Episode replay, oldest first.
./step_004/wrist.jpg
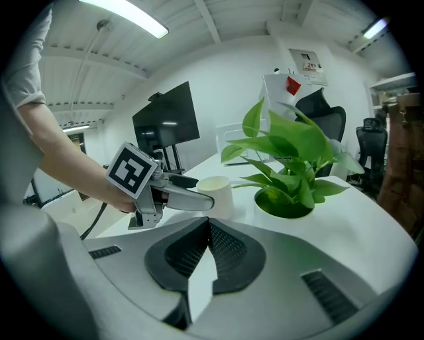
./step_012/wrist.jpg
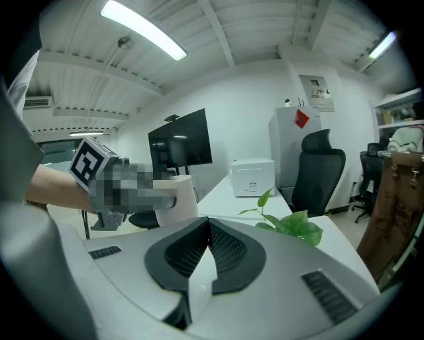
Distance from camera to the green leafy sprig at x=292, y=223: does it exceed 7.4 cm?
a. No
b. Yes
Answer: b.
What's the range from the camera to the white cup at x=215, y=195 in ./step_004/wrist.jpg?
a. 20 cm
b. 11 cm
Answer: a.
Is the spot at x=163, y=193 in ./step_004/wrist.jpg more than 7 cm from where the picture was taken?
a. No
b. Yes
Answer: b.
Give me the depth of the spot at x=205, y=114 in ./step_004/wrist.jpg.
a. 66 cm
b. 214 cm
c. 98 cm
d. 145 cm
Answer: d.
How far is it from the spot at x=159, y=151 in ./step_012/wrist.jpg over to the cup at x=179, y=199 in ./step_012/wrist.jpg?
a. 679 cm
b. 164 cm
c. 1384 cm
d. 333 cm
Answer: b.
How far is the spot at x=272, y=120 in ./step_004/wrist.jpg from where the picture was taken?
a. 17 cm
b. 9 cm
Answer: b.
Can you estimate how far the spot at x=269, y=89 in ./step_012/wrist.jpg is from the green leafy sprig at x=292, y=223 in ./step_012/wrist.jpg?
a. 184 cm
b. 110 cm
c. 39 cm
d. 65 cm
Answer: a.
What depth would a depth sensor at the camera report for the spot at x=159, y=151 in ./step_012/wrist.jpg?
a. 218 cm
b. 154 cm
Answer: b.
